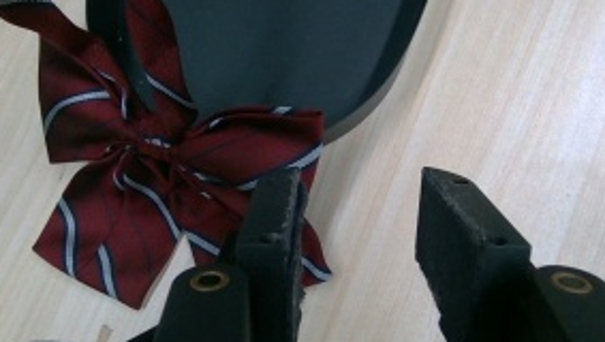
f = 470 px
Question: How far is the spot at pixel 351,137 from where the picture was taken?
Options: 0.407 meters | 0.225 meters
Answer: 0.225 meters

Question: What distance separates the spot at pixel 97,18 from the camera?
Options: 0.525 meters | 0.342 meters | 0.223 meters | 0.145 meters
Answer: 0.223 meters

Question: Estimate the camera's range to the spot at pixel 330,101.
Options: 0.226 meters | 0.457 meters | 0.925 meters
Answer: 0.226 meters

